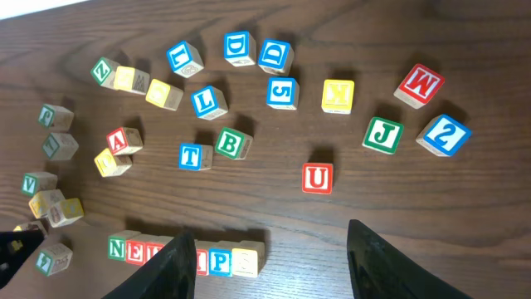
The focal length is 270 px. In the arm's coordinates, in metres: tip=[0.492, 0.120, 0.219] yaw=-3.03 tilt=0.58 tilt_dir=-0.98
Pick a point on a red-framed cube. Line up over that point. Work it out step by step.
Red-framed cube: at (318, 171)
Spot straight below the gripper: (317, 196)
Error right in the picture: about 0.002 m
Error up in the picture: about 0.026 m
Picture right, in the arm's axes = (cos(yaw), sin(yaw)) = (cos(-3.03), sin(-3.03)) = (-0.994, -0.111)
Picture up, in the arm's axes = (-sin(yaw), cos(yaw)) = (0.111, -0.994)
Move = error right * picture right + error up * picture up = 0.002 * (-0.994, -0.111) + 0.026 * (0.111, -0.994) = (0.001, -0.026) m
Goal = tip + move = (0.492, 0.120) + (0.001, -0.026) = (0.493, 0.094) m
Length of the move = sqrt(0.001^2 + (-0.026)^2) = 0.026 m
Lined up to begin with (within 0.02 m)? 0.026 >= 0.02, so no
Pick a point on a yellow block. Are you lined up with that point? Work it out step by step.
Yellow block: at (338, 90)
Spot straight below the gripper: (317, 196)
Error right in the picture: about 0.023 m
Error up in the picture: about 0.108 m
Picture right, in the arm's axes = (cos(yaw), sin(yaw)) = (cos(-3.03), sin(-3.03)) = (-0.994, -0.111)
Picture up, in the arm's axes = (-sin(yaw), cos(yaw)) = (0.111, -0.994)
Move = error right * picture right + error up * picture up = 0.023 * (-0.994, -0.111) + 0.108 * (0.111, -0.994) = (-0.011, -0.110) m
Goal = tip + move = (0.492, 0.120) + (-0.011, -0.110) = (0.481, 0.010) m
Length of the move = sqrt((-0.011)^2 + (-0.110)^2) = 0.111 m
Lined up (within 0.02 m)? 0.111 >= 0.02, so no
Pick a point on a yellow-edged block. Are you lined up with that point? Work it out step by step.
Yellow-edged block: at (113, 165)
Spot straight below the gripper: (317, 196)
Error right in the picture: about -0.270 m
Error up in the picture: about 0.032 m
Picture right, in the arm's axes = (cos(yaw), sin(yaw)) = (cos(-3.03), sin(-3.03)) = (-0.994, -0.111)
Picture up, in the arm's axes = (-sin(yaw), cos(yaw)) = (0.111, -0.994)
Move = error right * picture right + error up * picture up = -0.270 * (-0.994, -0.111) + 0.032 * (0.111, -0.994) = (0.272, -0.002) m
Goal = tip + move = (0.492, 0.120) + (0.272, -0.002) = (0.764, 0.118) m
Length of the move = sqrt(0.272^2 + (-0.002)^2) = 0.272 m
Lined up (within 0.02 m)? 0.272 >= 0.02, so no
